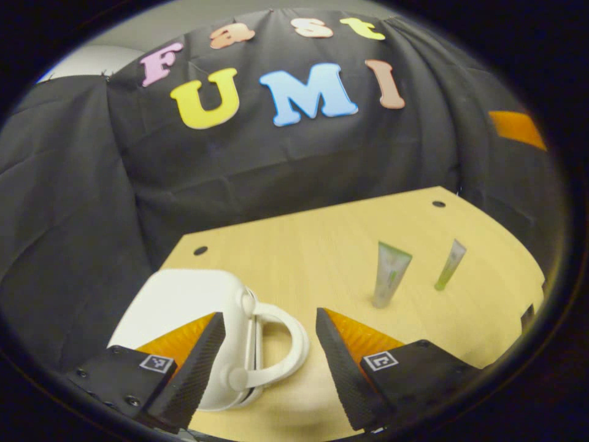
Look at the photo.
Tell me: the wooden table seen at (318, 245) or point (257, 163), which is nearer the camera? The wooden table seen at (318, 245).
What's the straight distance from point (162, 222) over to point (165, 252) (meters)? 0.295 m.
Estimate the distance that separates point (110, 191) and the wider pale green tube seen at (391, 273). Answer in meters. 1.378 m.
